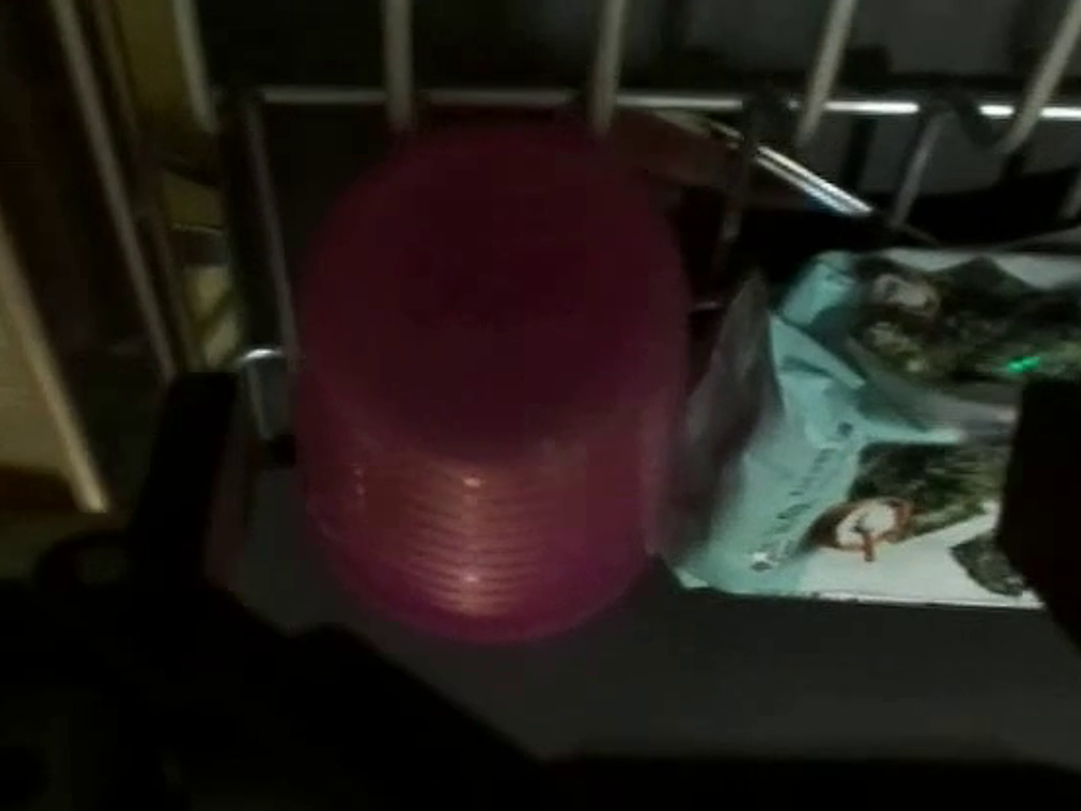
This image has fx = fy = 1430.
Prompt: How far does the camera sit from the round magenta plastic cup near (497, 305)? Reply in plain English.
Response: The range from the camera to the round magenta plastic cup near (497, 305) is 20.8 cm.

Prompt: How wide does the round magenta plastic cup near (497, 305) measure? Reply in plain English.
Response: The round magenta plastic cup near (497, 305) measures 5.8 cm across.

